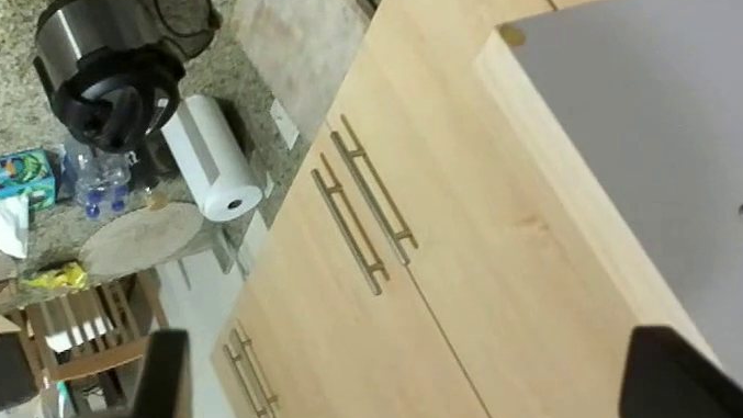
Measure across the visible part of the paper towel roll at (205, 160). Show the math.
True size ≈ 14.4 cm
Edges: (182, 173), (237, 144)
Size in the image = sqrt((237 - 182)^2 + (173 - 144)^2) = 62 px
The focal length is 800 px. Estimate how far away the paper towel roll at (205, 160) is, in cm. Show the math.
Depth = focal length * true size / size in the image = 800 * 14.4 / 62 = 185.8 cm
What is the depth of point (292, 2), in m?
1.460
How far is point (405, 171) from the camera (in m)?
0.926
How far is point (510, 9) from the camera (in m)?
0.715
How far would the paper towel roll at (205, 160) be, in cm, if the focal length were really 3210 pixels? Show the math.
Depth = focal length * true size / size in the image = 3210 * 14.4 / 62 = 745.5 cm
